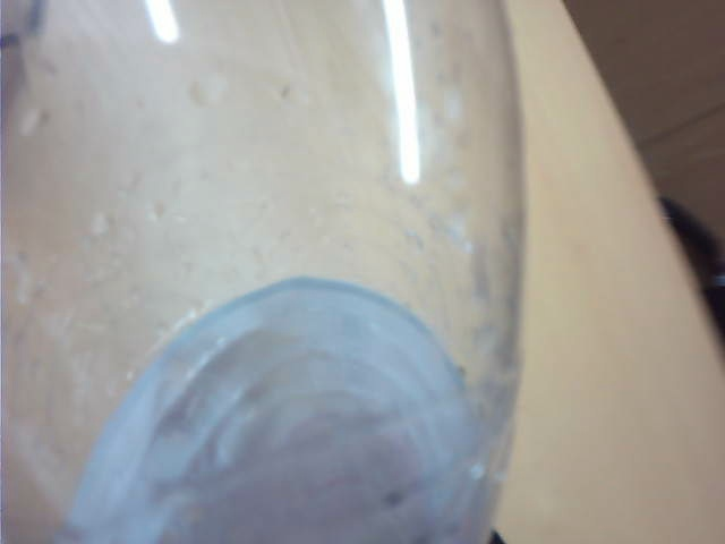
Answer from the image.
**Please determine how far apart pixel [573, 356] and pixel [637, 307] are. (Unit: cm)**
14.5 cm

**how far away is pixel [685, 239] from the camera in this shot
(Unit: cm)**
115.3 cm

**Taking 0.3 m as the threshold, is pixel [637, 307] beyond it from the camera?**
Yep

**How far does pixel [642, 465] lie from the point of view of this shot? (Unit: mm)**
454 mm

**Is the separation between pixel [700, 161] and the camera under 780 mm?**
Nope

